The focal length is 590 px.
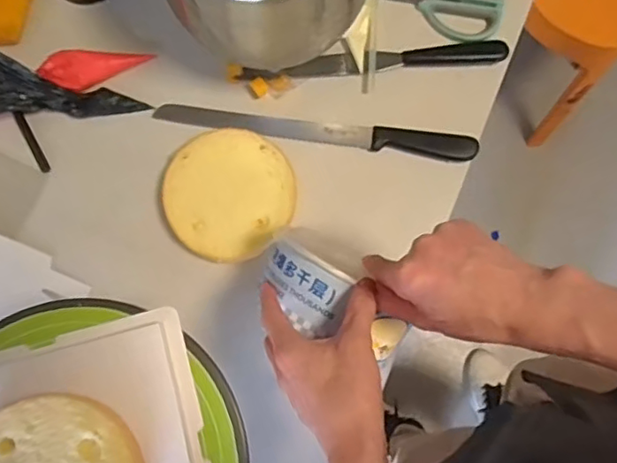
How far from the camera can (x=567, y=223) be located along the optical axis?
1.594 metres

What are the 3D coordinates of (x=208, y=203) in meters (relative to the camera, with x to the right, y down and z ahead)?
(-0.111, -0.031, 0.653)

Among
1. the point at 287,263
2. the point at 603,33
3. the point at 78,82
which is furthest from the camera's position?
the point at 603,33

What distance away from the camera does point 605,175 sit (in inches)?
62.14

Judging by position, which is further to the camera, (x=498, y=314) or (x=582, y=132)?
(x=582, y=132)

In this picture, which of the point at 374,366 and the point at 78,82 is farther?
the point at 78,82

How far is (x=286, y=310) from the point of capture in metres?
0.509

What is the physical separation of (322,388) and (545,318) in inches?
6.29

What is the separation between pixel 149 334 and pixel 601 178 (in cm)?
143.2

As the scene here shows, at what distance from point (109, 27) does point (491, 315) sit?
0.591 metres

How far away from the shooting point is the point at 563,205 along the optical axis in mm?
1590

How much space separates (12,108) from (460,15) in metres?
0.533

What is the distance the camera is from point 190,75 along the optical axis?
69.6cm

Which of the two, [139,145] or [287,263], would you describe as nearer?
[287,263]

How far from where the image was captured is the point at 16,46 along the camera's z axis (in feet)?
2.350

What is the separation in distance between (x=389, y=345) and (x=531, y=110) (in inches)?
47.10

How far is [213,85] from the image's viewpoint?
69.6 centimetres

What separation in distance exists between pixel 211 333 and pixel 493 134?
110.9 cm

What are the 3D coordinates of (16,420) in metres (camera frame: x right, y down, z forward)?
(-0.229, 0.148, 0.464)

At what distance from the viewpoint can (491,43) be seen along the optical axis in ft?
2.279

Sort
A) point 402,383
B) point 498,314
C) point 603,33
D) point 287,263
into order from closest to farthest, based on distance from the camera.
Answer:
1. point 498,314
2. point 287,263
3. point 603,33
4. point 402,383

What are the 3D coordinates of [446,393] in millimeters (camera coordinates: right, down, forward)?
(327, 383, 1398)

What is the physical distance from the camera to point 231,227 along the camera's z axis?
2.127 ft
